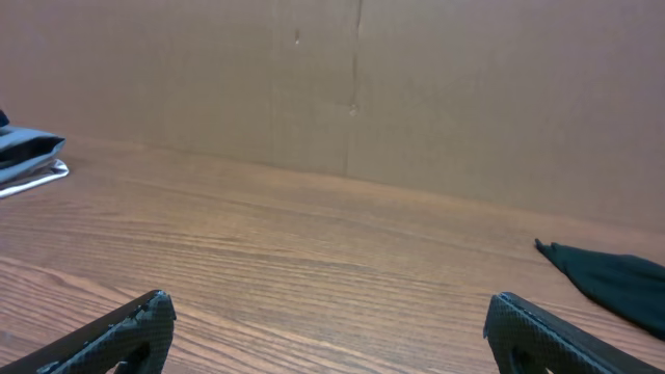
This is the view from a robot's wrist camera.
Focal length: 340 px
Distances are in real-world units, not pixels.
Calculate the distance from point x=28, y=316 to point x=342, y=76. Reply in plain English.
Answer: The distance from point x=28, y=316 to point x=342, y=76 is 0.499 m.
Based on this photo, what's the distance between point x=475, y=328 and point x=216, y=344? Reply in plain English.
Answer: The estimated distance from point x=216, y=344 to point x=475, y=328 is 0.248 m.
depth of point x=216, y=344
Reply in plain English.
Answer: From the viewpoint of this photo, point x=216, y=344 is 0.295 m away.
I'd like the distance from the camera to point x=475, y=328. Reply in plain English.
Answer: Point x=475, y=328 sits 0.333 m from the camera.
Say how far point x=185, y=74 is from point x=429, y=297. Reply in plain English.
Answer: As the crow flies, point x=185, y=74 to point x=429, y=297 is 0.570 m.
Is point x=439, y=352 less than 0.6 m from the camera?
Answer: Yes
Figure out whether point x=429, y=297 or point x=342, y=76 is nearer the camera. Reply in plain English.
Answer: Of the two, point x=342, y=76 and point x=429, y=297, the one nearest the camera is point x=429, y=297.
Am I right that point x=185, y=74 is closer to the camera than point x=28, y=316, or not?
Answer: No
